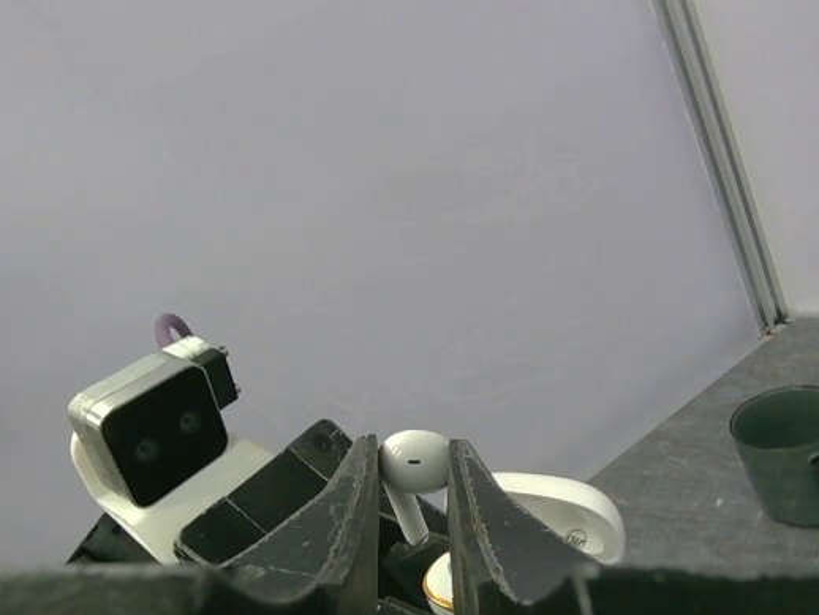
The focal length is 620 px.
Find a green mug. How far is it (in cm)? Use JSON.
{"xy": [796, 430], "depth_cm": 53.3}
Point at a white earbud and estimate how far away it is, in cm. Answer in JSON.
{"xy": [413, 454], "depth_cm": 14.4}
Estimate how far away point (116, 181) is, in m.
0.552
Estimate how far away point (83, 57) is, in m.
0.528
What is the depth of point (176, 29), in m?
0.550
